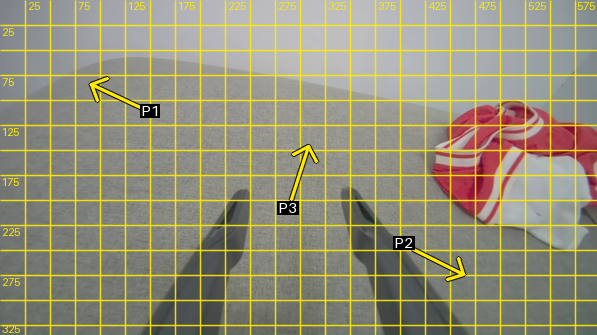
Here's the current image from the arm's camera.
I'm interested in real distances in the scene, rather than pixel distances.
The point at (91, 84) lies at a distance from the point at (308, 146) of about 28.9 cm.
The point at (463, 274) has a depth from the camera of 16.7 cm.
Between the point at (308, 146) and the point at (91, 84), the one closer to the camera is the point at (308, 146).
